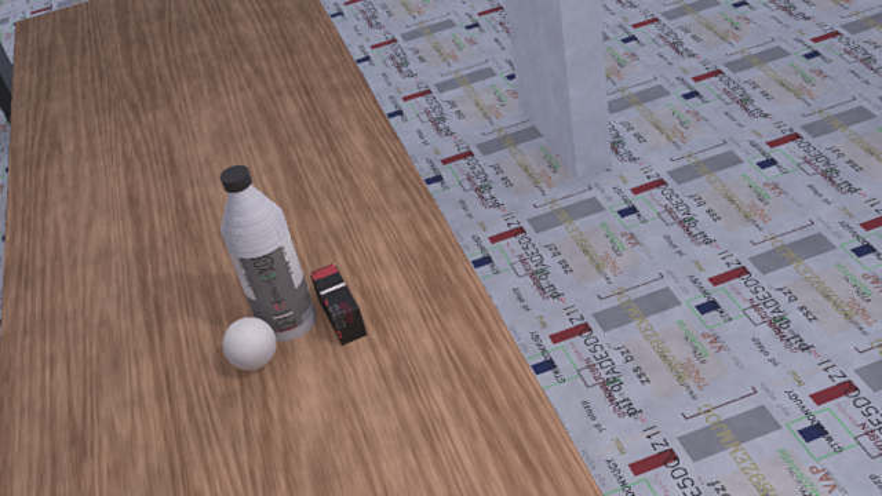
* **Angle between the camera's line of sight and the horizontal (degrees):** 39
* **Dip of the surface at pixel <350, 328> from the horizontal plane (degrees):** 90
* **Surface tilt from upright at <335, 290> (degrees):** 90
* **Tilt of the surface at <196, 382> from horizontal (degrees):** 0
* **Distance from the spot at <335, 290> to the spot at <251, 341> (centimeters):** 10.9
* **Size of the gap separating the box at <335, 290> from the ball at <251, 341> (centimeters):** 6.2
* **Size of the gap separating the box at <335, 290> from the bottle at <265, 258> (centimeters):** 0.8
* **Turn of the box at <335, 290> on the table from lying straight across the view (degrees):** 67
